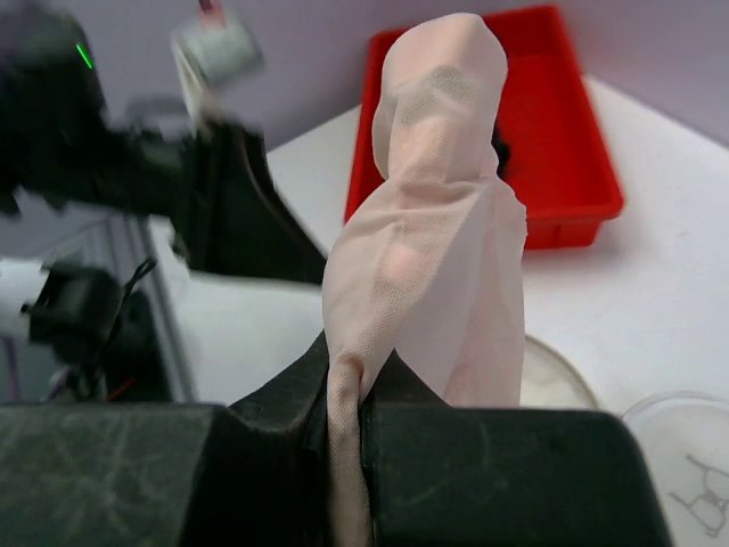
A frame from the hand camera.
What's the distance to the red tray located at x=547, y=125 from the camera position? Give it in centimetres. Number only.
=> 63.4
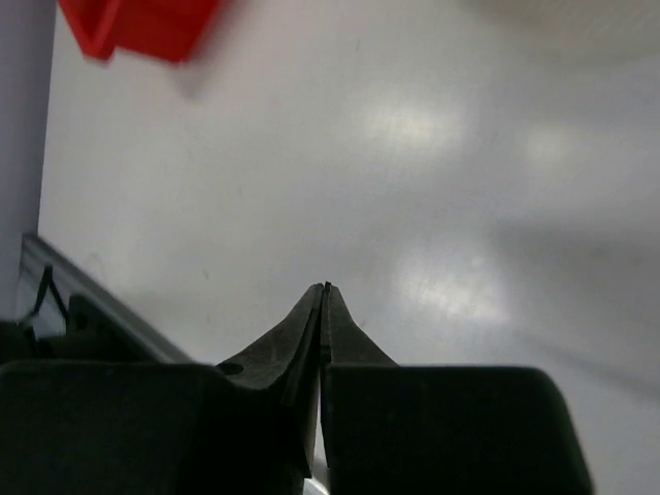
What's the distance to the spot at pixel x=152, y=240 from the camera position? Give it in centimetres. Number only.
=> 41.0
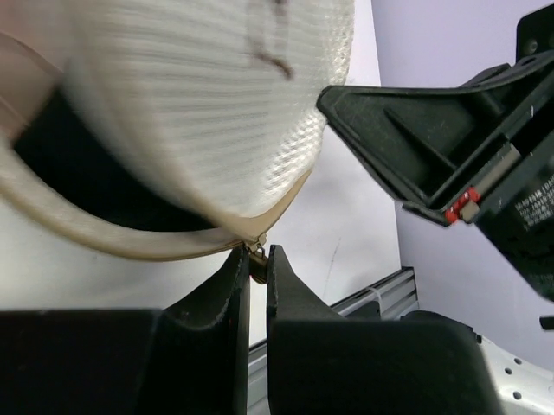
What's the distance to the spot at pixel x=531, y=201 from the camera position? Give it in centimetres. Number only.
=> 18.0
